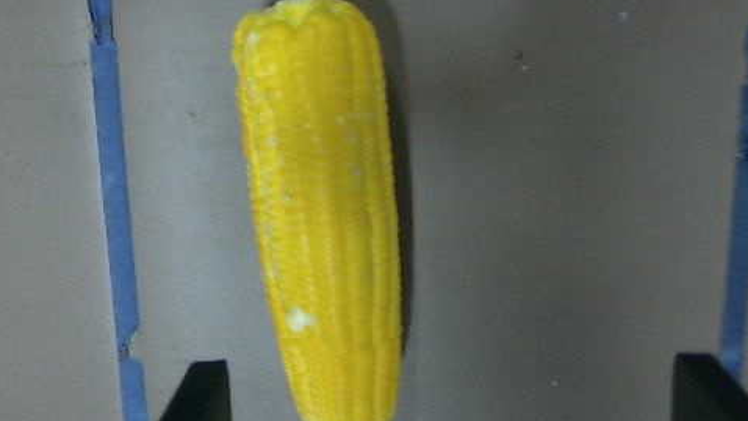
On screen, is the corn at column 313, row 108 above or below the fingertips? above
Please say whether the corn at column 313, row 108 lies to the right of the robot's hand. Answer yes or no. no
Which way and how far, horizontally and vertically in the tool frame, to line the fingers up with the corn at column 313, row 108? 0.037 m to the left, 0.052 m up
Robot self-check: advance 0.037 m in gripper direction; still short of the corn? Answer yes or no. yes
